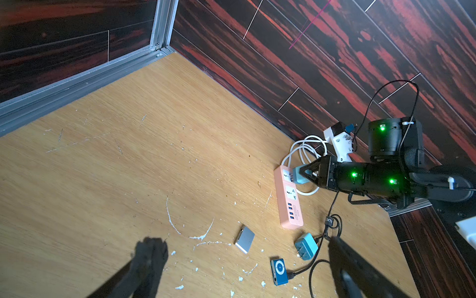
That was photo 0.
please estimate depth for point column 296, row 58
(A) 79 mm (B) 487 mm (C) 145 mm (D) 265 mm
(B)
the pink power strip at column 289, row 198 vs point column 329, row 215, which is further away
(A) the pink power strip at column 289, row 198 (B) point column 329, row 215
(B)
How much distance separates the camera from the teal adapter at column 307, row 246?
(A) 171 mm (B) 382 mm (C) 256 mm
(B)
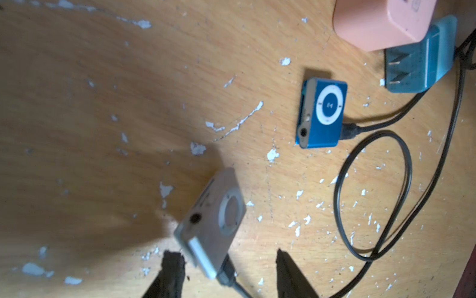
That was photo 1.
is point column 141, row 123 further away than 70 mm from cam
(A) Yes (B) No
(A)
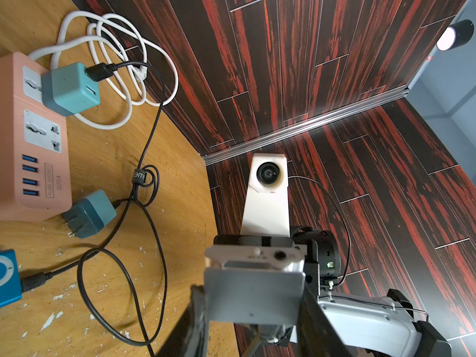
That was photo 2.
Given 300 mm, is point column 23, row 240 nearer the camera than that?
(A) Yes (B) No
(A)
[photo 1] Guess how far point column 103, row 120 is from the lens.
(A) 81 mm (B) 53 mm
(A)
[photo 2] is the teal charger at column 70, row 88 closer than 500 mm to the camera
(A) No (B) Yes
(B)
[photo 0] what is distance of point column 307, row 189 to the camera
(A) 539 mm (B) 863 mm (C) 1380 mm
(A)
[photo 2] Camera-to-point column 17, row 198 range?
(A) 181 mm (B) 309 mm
(A)
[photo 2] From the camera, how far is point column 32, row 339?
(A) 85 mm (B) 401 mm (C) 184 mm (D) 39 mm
(C)
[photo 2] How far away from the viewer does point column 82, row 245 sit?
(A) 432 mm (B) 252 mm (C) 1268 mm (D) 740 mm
(B)
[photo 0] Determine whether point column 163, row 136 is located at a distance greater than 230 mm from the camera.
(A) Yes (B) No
(A)
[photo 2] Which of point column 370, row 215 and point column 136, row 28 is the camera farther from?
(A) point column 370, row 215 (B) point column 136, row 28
(A)
